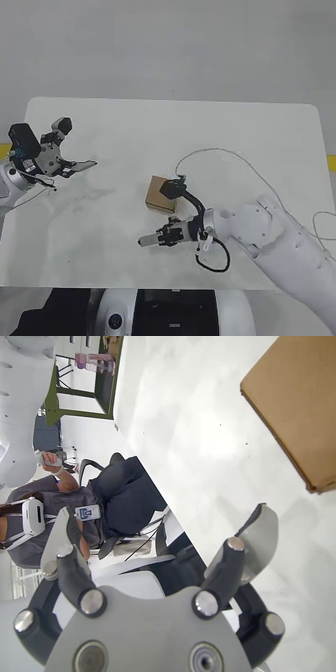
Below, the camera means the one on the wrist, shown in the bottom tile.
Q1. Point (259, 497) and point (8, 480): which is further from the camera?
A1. Point (8, 480).

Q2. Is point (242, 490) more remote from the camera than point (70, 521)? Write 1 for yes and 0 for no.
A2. 1

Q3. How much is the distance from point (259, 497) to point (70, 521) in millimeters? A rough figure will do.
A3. 192 millimeters.

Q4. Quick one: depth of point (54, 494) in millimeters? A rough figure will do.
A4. 660 millimeters.

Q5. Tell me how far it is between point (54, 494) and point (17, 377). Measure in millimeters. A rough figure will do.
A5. 562 millimeters.

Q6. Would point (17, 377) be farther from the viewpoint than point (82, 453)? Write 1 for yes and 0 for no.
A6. 0

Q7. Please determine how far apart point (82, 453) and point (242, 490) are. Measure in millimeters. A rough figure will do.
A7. 3623 millimeters.

